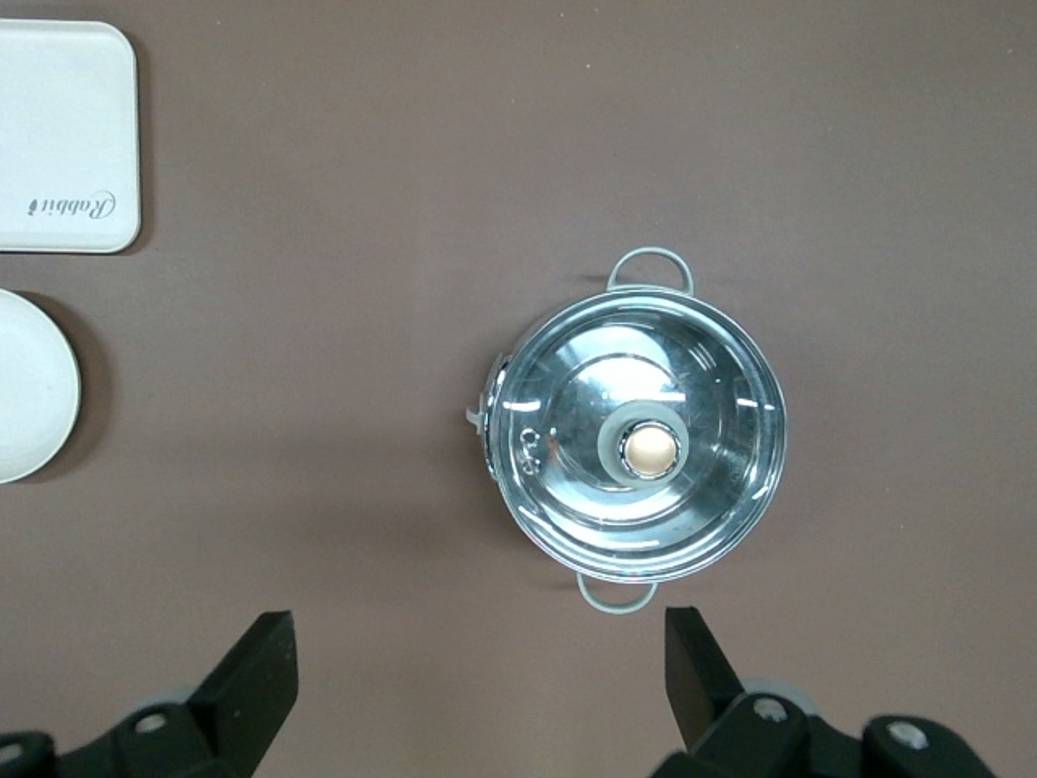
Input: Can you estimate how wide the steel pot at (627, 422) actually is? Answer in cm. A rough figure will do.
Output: Somewhere near 24 centimetres.
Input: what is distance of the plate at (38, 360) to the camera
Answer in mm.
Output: About 629 millimetres from the camera.
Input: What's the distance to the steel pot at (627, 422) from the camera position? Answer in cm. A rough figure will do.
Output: 47 centimetres from the camera.
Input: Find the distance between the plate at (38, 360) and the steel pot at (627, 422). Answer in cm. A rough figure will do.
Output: Roughly 59 centimetres.
